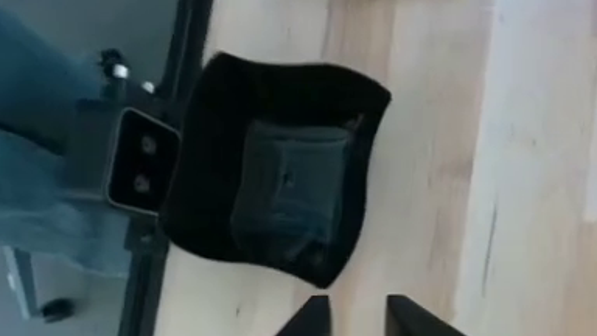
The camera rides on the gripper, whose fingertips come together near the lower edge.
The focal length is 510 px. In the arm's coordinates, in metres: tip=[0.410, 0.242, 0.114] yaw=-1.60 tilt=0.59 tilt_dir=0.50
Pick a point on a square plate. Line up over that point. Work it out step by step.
Square plate: pixel (277, 178)
Where the gripper would land: (431, 317)
Error right in the image: about -0.070 m
Error up in the image: about 0.065 m
Image right, in the arm's axes = (cos(yaw), sin(yaw)) = (cos(-1.60), sin(-1.60)) = (-0.029, -1.000)
Image up, in the arm's axes = (-sin(yaw), cos(yaw)) = (1.000, -0.029)
Move = error right * image right + error up * image up = -0.070 * (-0.029, -1.000) + 0.065 * (1.000, -0.029) = (0.067, 0.068) m
Goal = tip + move = (0.410, 0.242) + (0.067, 0.068) = (0.477, 0.310) m
Length of the move = sqrt(0.067^2 + 0.068^2) = 0.095 m
Lined up already (within 0.02 m)? 0.095 >= 0.02, so no
